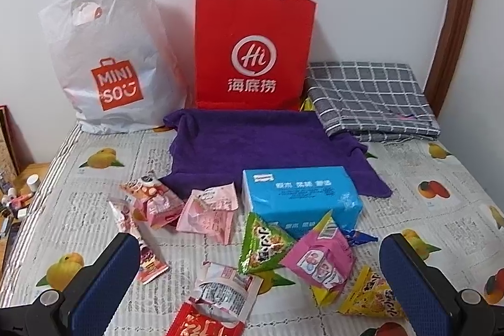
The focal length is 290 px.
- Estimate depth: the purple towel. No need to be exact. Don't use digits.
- Fifty-four centimetres
